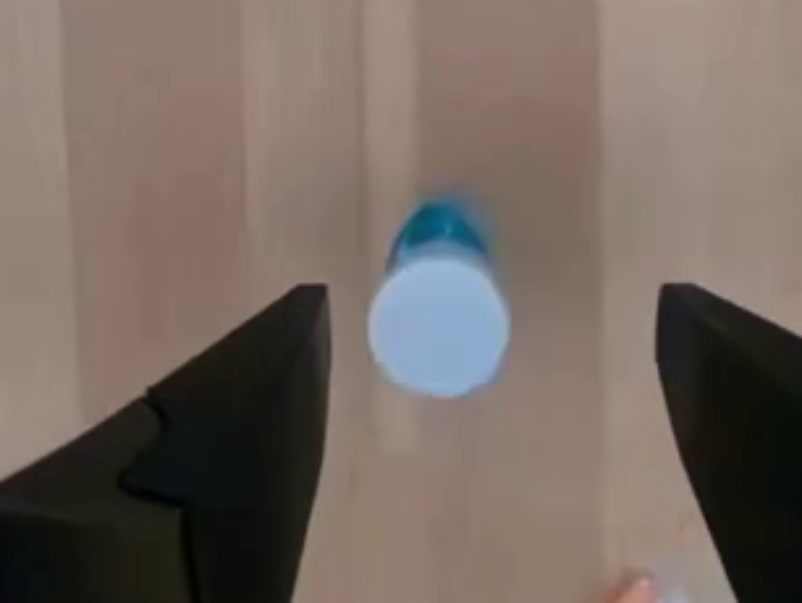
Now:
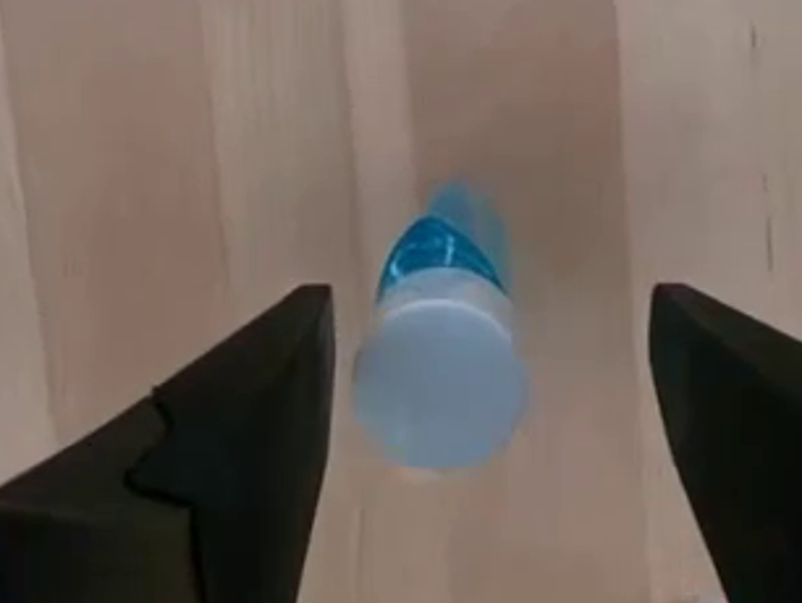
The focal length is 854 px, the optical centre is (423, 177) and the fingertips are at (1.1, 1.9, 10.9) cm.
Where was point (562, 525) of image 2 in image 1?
[531, 493]
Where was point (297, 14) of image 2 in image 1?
[323, 33]
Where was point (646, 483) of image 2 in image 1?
[607, 456]
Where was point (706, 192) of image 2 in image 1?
[672, 205]
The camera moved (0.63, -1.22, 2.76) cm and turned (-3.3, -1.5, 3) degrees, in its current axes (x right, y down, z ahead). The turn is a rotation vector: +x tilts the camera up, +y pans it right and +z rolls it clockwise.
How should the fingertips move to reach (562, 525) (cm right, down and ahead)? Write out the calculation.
Match in image 1: (531, 493)
Lens distortion: small
With the camera's turn undone = (531, 493) rotated by (3.3, 1.5, -3) degrees = (566, 433)
Disparity in y = 433 − 525 = -92 px
Pixels from centre = 433 − 177 = 256 px
Depth = (focal length × move down − pixels from centre × move ahead) / disparity = (854 × (-1.22) − 256 × 2.76) / (-92) = (-1041.88 − 706.56) / (-92) = -1748.44 / (-92) = 19.0 cm
Right of the camera = (x − centre x) × depth / focal length = (562 − 423) × 19.0 / 854 = 3.1 cm
Down from the camera = (y − centre y) × depth / focal length = (525 − 177) × 19.0 / 854 = 7.7 cm
From the fingertips = (right, down, depth) − fingertips = (3.1, 7.7, 19.0) − (1.1, 1.9, 10.9) = (2.0, 5.8, 8.1) cm
Between the fingers? no
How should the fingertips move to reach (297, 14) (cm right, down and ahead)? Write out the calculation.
Match in image 1: (323, 33)
Lens distortion: small
With the camera's turn undone = (323, 33) rotated by (3.3, 1.5, -3) degrees = (336, -13)
Disparity in x = 336 − 297 = 39 px
Pixels from centre = 336 − 423 = -87 px
Depth = (focal length × move right − pixels from centre × move ahead) / disparity = (854 × 0.63 − (-87) × 2.76) / 39 = (538.02 − (-240.12)) / 39 = 778.14 / 39 = 20.0 cm
Right of the camera = (x − centre x) × depth / focal length = (297 − 423) × 20.0 / 854 = -3.0 cm
Down from the camera = (y − centre y) × depth / focal length = (14 − 177) × 20.0 / 854 = -3.8 cm
From the fingertips = (right, down, depth) − fingertips = (-3.0, -3.8, 20.0) − (1.1, 1.9, 10.9) = (-4.1, -5.7, 9.1) cm
Between the fingers? no
